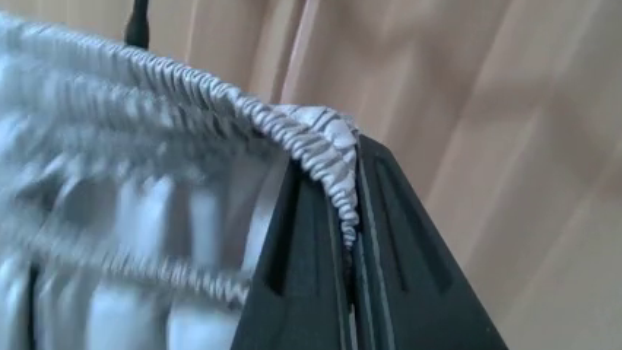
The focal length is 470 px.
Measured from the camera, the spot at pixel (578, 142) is 584 millimetres away.
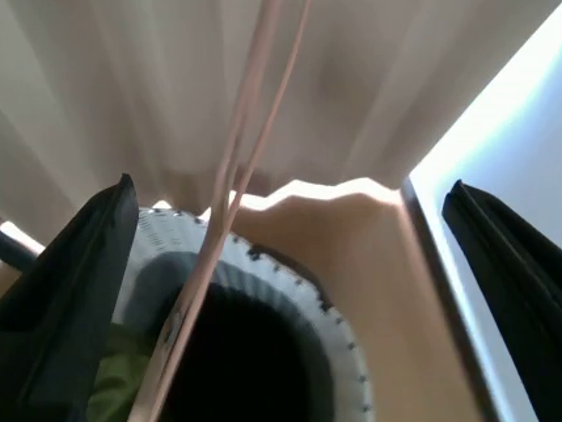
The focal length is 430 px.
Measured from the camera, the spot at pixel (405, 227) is 1147 millimetres away.
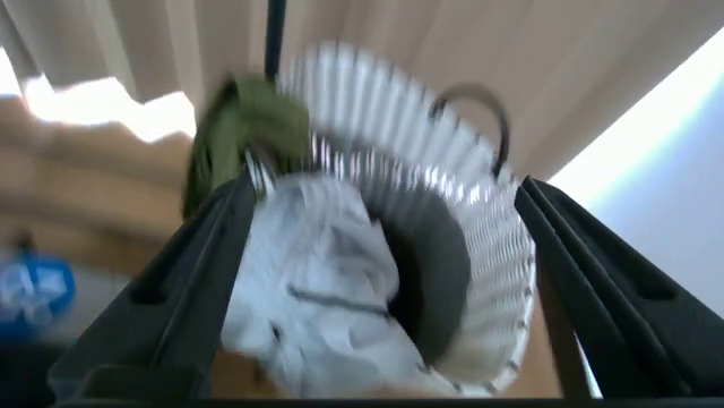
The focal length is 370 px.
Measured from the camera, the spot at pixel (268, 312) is 373 millimetres away.
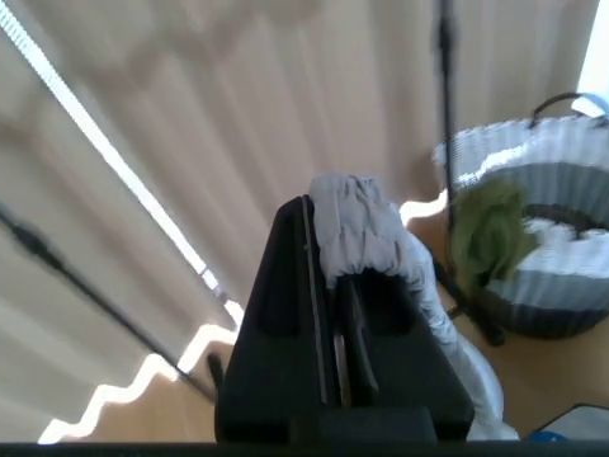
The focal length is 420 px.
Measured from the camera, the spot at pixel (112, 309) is 720 millimetres away.
